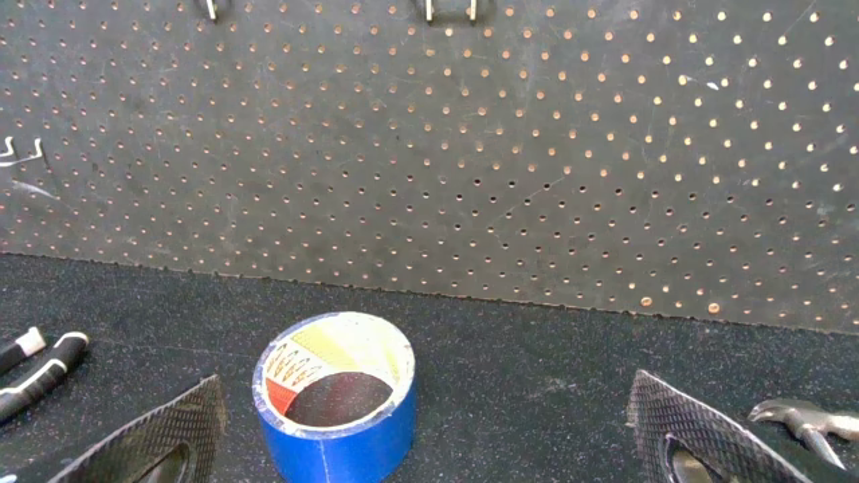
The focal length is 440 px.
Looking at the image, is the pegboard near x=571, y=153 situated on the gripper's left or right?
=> right
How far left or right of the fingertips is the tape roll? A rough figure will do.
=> left 6 cm
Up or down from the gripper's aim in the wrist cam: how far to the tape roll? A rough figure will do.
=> down 15 cm
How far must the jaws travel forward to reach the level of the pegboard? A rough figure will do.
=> 24 cm
